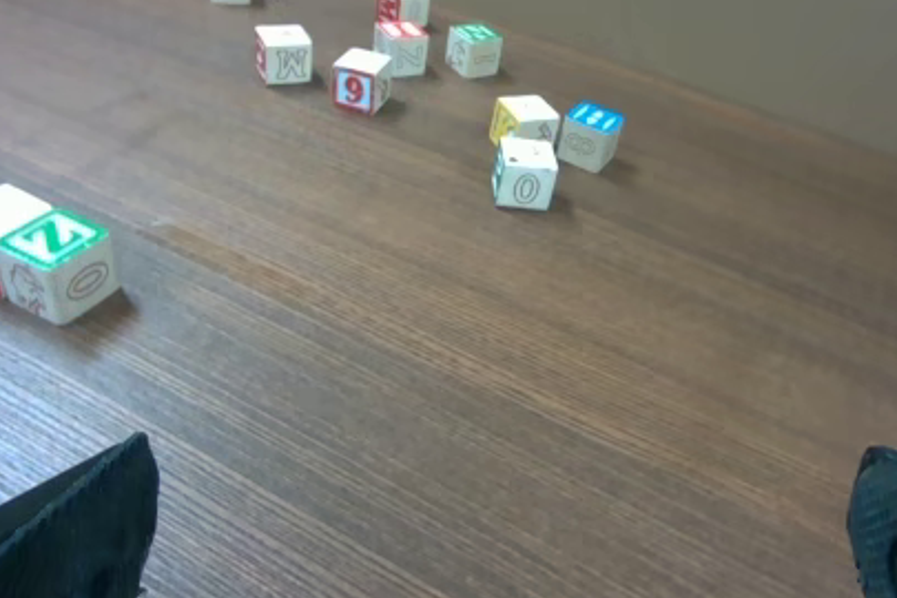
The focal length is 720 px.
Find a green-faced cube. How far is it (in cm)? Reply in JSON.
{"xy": [56, 253], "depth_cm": 27.3}
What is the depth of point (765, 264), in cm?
40.9
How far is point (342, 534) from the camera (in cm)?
23.7
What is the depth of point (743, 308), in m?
0.373
